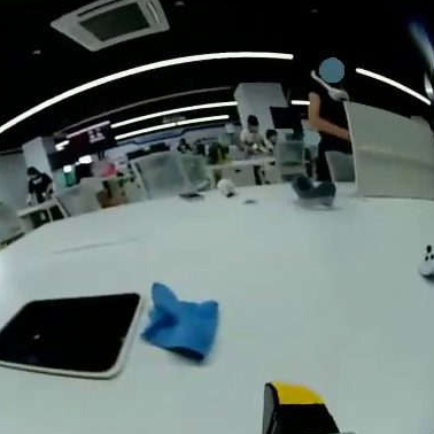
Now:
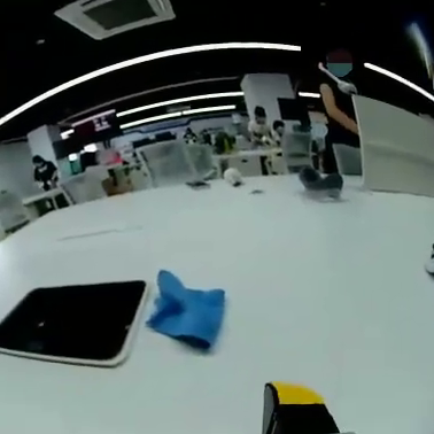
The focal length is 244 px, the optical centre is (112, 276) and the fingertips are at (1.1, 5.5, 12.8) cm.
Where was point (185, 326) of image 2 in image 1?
[179, 338]
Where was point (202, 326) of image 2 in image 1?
[196, 338]
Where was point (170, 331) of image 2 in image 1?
[164, 343]
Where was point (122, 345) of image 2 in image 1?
[117, 357]
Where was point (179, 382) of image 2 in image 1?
[174, 393]
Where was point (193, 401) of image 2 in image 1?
[188, 411]
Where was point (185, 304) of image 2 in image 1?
[179, 317]
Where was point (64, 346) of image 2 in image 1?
[60, 358]
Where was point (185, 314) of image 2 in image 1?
[178, 326]
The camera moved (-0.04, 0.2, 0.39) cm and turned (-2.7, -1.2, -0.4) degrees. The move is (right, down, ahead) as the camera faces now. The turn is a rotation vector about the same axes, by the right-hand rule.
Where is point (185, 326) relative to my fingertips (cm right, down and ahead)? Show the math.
Same point in image 1: (179, 338)
Lens distortion: small
With the camera's turn undone = (179, 338) rotated by (2.7, 1.2, 0.4) degrees = (183, 327)
Parallax in x = 183 − 185 = -2 px, too small to triangulate
Depth ≈ 23.9 cm
Right of the camera ≈ 7.4 cm
Down from the camera ≈ 5.1 cm
From the fingertips = (right, down, depth) − fingertips = (7.4, 5.1, 23.9) − (1.1, 5.5, 12.8) = (6.3, -0.4, 11.1) cm
Between the fingers? no
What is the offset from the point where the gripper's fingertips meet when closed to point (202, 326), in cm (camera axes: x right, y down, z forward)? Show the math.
Same point in image 1: (196, 338)
Lens distortion: small
With the camera's turn undone = (196, 338) rotated by (2.7, 1.2, 0.4) degrees = (200, 327)
Parallax in x = 200 − 202 = -2 px, too small to triangulate
Depth ≈ 22.8 cm
Right of the camera ≈ 8.9 cm
Down from the camera ≈ 5.0 cm
From the fingertips = (right, down, depth) − fingertips = (8.9, 5.0, 22.8) − (1.1, 5.5, 12.8) = (7.8, -0.5, 10.0) cm
Between the fingers? no
